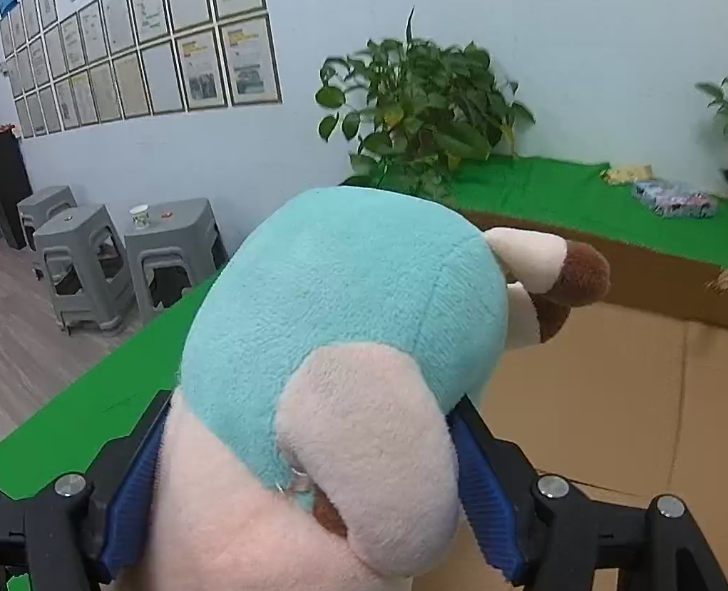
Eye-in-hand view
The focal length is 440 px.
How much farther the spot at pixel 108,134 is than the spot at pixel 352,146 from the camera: 0.57 metres.
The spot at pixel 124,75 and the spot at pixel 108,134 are 0.40 metres apart.
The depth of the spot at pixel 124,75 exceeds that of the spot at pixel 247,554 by 1.57 metres.
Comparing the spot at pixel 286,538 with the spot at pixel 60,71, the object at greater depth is the spot at pixel 60,71.
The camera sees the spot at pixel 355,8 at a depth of 1.09 metres.
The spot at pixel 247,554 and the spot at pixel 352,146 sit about 1.38 metres from each other.
